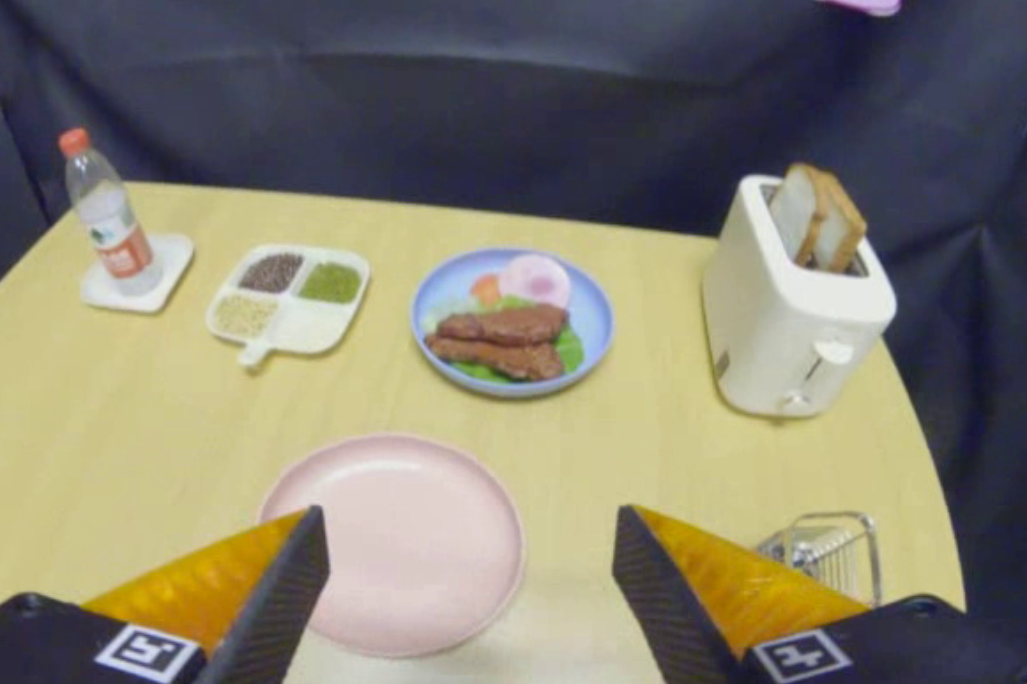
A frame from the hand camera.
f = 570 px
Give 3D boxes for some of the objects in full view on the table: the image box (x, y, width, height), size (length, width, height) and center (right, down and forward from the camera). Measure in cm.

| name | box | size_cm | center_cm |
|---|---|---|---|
| white divided dish | [207, 244, 162, 125] | [15.1, 11.9, 1.9] | [-22.7, -1.2, 55.7] |

